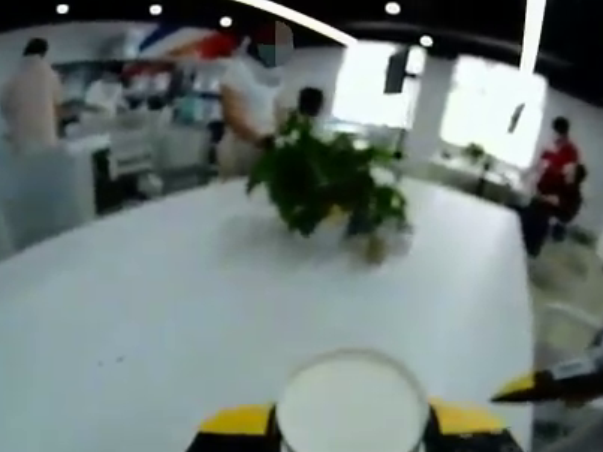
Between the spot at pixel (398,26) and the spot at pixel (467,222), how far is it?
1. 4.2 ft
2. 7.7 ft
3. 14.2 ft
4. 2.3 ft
3.

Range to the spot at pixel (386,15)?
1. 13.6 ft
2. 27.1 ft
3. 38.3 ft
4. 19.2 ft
1.

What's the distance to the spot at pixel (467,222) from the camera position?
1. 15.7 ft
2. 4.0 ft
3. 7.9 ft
2.

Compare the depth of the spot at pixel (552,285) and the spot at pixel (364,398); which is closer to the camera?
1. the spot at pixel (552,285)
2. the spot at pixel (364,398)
2.

